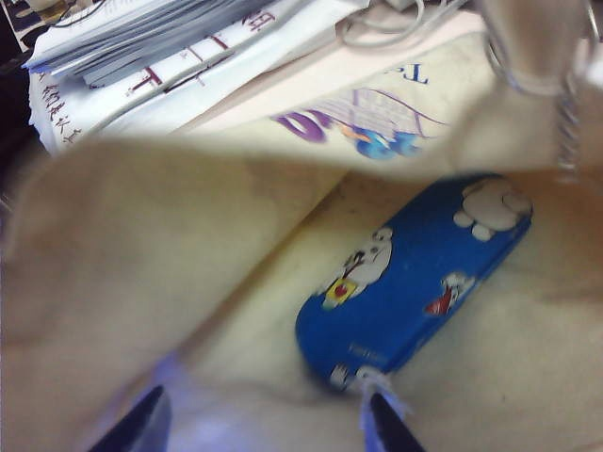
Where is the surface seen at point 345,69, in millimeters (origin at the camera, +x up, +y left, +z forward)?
(170, -42, 469)

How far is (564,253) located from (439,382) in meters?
0.11

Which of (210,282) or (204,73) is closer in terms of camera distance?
(210,282)

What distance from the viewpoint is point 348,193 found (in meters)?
0.32

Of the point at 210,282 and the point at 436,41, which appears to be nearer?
the point at 210,282

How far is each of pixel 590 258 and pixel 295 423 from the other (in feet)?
0.62

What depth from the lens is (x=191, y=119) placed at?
1.547 ft

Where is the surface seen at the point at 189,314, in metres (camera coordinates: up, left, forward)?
(-0.056, 0.073, 0.268)

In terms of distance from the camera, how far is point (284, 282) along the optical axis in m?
0.29

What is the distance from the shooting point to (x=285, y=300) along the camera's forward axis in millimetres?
281

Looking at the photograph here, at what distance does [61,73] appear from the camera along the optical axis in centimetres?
56.3

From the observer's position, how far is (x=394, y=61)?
0.45 m

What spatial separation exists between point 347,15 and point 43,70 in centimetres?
40.5

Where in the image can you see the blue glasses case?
(415, 277)

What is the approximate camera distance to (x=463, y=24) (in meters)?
0.47

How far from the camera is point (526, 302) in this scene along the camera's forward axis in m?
0.24

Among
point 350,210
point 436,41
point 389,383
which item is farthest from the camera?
point 436,41

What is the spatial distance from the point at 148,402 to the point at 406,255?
19.0cm
